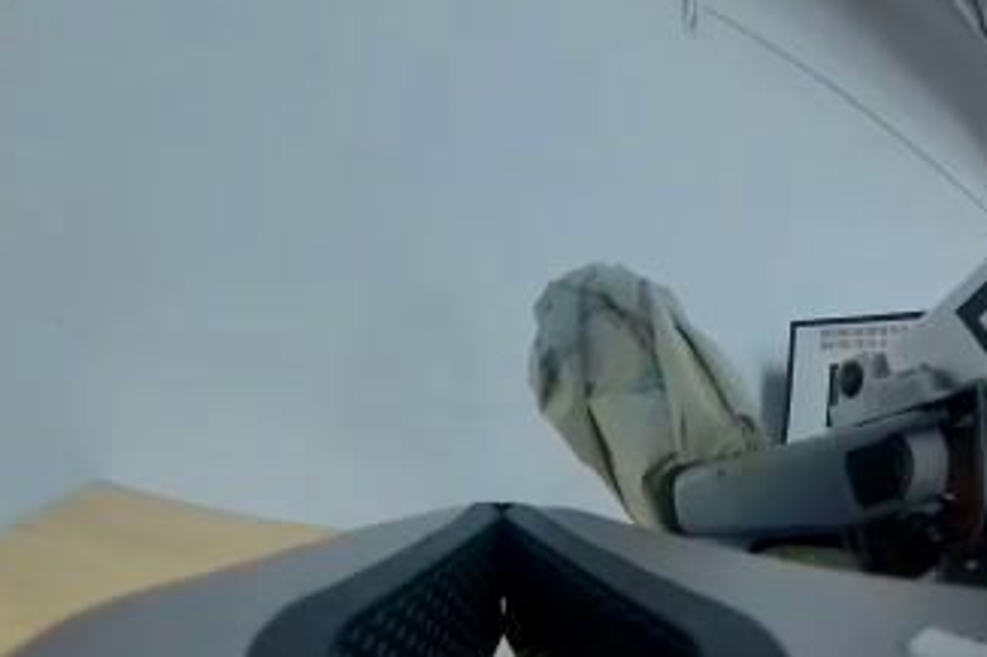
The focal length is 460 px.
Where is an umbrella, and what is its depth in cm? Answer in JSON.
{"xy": [637, 386], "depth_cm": 17.5}
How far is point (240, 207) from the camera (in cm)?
72.2
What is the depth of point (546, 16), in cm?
97.0
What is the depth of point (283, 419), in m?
0.688
